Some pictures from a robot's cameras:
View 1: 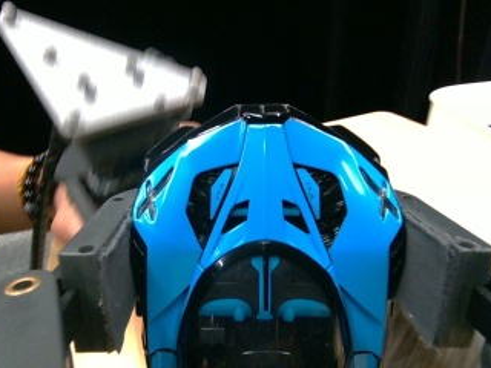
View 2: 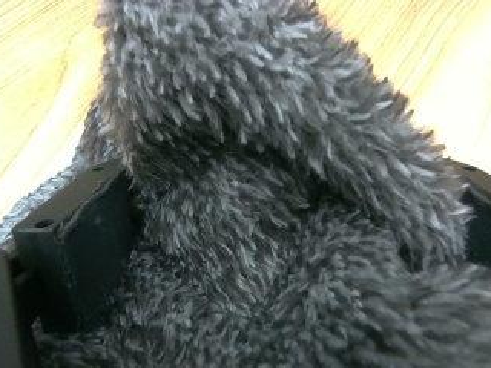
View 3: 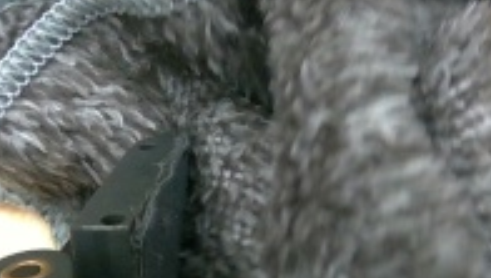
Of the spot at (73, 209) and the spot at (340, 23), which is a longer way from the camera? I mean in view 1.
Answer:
The spot at (340, 23) is further.
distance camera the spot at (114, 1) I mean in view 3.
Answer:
It's roughly 11.5 centimetres from the lens.
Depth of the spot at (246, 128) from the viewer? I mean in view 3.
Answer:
About 10.5 centimetres from the camera.
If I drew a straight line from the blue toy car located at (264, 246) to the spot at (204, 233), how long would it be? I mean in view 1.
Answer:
Approximately 1.3 centimetres.
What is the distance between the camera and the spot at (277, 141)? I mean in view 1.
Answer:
Roughly 7.3 centimetres from the viewpoint.
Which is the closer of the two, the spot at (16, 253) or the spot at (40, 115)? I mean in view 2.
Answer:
The spot at (16, 253) is nearer.
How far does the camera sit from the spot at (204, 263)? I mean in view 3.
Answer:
Its depth is about 9.4 centimetres.
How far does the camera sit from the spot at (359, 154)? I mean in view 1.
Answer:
I'd say 7.7 centimetres.
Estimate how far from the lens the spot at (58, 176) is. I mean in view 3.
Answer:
Close to 10.5 centimetres.
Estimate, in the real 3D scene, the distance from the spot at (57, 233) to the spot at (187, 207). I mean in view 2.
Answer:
I get 2.6 centimetres.
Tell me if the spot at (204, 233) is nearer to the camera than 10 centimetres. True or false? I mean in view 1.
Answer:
true
